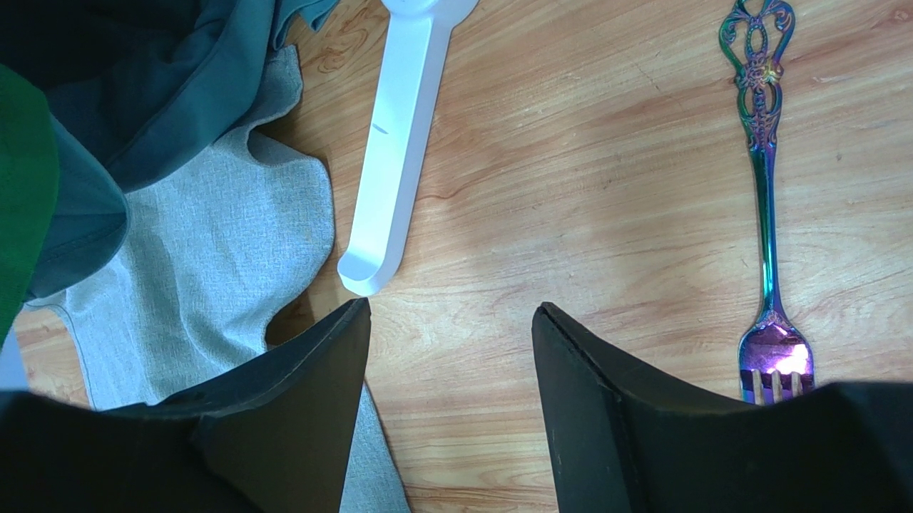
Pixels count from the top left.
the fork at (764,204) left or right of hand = right
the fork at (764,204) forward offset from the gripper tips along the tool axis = 5.8 centimeters
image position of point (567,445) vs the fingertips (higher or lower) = lower
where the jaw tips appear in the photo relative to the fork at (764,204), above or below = below
